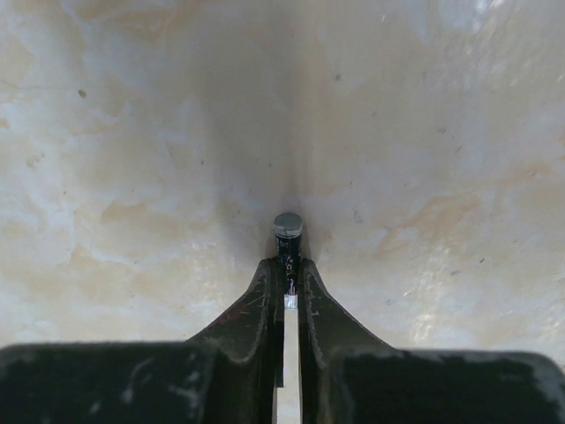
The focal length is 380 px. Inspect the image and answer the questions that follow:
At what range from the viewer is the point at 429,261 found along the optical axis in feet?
0.468

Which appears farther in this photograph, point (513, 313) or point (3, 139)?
point (513, 313)

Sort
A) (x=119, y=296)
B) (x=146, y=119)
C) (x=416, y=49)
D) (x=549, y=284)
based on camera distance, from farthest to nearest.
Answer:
(x=119, y=296), (x=549, y=284), (x=146, y=119), (x=416, y=49)

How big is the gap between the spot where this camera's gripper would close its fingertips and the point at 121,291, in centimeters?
7.9

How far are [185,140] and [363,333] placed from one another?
82mm

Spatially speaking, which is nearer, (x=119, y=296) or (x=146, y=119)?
(x=146, y=119)

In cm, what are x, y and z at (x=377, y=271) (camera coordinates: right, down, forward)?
(3.7, 2.3, 14.9)

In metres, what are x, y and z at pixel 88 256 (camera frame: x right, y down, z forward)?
(-0.080, 0.018, 0.161)

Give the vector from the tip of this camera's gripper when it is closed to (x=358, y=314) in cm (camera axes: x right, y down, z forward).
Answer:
(3.0, 2.3, 1.5)

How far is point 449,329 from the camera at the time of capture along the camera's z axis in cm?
16.3

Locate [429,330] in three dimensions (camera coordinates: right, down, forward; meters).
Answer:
(0.065, 0.053, 0.166)

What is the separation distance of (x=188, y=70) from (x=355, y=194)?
65 mm

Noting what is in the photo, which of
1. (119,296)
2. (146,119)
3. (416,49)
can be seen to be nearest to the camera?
(416,49)

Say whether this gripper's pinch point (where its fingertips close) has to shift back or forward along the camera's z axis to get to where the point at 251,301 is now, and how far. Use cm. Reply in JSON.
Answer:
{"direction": "back", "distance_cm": 5.0}

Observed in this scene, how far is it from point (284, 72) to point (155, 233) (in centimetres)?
8.0

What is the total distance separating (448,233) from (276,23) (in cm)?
9.1

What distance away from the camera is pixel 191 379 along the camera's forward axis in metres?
0.032

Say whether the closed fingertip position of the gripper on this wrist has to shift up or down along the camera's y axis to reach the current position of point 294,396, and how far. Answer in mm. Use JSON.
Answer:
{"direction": "down", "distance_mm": 80}

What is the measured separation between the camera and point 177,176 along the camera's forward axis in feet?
0.436

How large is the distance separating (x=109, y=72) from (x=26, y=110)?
3.3cm

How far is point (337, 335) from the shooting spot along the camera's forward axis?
0.077m

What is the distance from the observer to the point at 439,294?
152 millimetres

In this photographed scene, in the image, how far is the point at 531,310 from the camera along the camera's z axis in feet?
0.499

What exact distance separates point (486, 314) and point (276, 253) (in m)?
0.093

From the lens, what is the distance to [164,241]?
0.151m

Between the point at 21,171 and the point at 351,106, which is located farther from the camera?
the point at 21,171

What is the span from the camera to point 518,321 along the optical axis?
0.157 m
